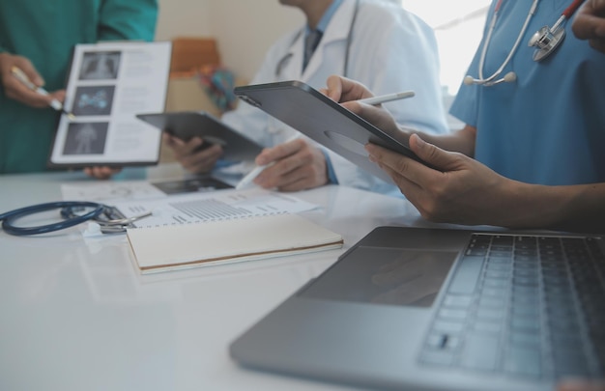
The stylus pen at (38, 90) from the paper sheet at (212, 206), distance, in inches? It comes to 21.2 inches.
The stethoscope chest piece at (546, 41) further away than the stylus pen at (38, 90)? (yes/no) no
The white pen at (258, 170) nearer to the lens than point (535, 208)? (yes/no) no
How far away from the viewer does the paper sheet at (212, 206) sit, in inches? The camera is 35.8 inches from the paper sheet at (212, 206).
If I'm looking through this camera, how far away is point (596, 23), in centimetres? Looks like 63.5 centimetres.
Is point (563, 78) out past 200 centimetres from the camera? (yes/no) no
